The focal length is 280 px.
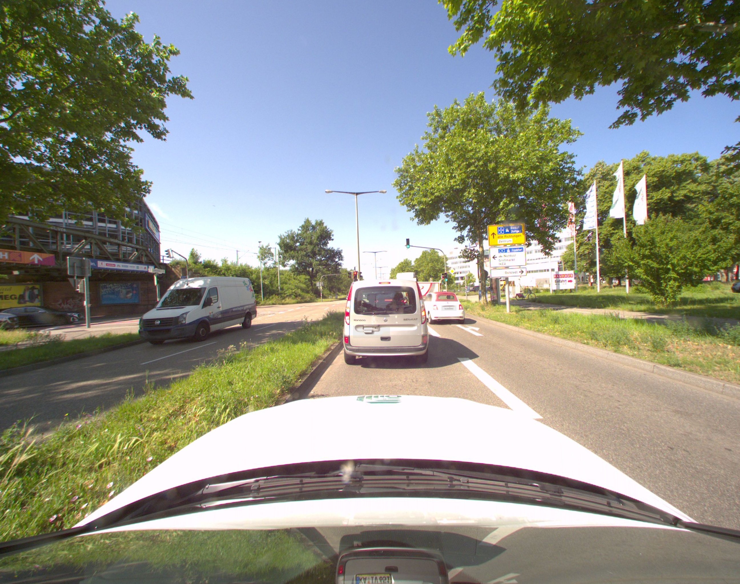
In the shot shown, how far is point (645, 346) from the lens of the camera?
5856 mm

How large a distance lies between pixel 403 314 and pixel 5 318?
91.2ft

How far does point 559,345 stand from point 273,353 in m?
7.29

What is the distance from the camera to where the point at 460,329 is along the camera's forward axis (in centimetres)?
1063

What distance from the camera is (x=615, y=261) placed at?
15.9 m

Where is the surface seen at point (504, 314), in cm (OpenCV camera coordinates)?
(691, 125, 1478)

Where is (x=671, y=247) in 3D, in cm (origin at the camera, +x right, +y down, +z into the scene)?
(1622, -230, 1518)

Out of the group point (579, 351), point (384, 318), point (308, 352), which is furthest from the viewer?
point (579, 351)

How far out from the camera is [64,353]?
832cm

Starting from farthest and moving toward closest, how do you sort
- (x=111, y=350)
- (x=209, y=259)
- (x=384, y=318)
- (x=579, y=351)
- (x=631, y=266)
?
(x=209, y=259)
(x=631, y=266)
(x=111, y=350)
(x=579, y=351)
(x=384, y=318)

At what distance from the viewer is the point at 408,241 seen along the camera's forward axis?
78.4ft

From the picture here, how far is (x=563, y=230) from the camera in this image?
1407 centimetres

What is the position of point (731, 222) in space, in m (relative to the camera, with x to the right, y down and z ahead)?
(21.08, -3.98, 16.39)

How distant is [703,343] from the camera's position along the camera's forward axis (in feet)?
20.7

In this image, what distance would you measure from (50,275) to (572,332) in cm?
5014

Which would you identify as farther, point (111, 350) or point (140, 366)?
point (111, 350)

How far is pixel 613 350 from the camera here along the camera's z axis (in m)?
5.98

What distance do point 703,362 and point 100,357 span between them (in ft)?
48.1

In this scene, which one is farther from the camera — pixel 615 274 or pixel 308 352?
pixel 615 274

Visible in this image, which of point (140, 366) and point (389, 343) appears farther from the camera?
point (140, 366)

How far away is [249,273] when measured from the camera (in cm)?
4940

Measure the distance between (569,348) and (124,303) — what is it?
45.9 metres

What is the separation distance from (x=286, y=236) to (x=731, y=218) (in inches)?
2946
